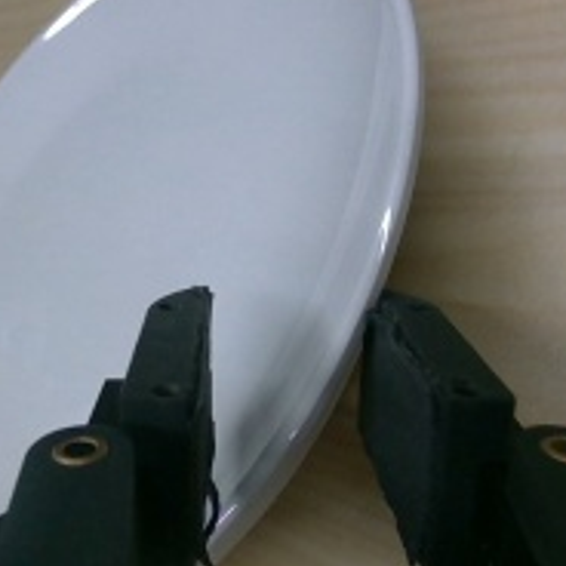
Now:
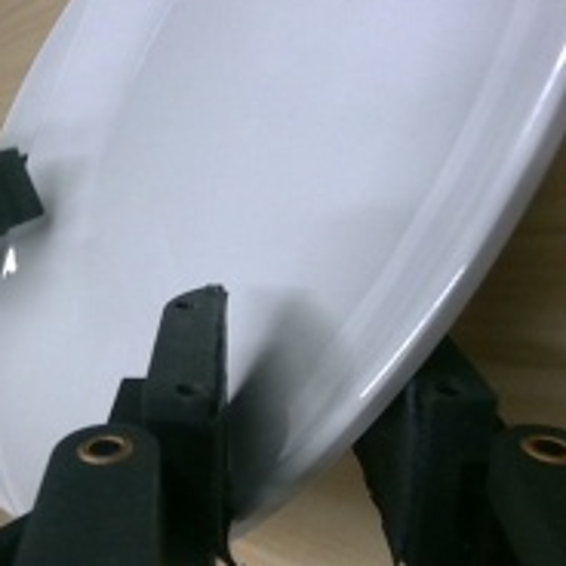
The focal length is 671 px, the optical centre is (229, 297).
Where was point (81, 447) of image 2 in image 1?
on the gripper
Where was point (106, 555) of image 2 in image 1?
on the gripper
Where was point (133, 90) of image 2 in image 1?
[91, 164]
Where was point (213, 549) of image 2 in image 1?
on the gripper
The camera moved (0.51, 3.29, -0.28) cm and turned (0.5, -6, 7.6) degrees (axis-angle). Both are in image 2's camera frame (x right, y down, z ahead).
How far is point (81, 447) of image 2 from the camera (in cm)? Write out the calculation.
In image 1: it moves with the camera, so can't triangulate
Estimated depth: about 6.9 cm
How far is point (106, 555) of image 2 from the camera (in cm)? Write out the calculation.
In image 1: it moves with the camera, so can't triangulate
Estimated depth: about 5.5 cm
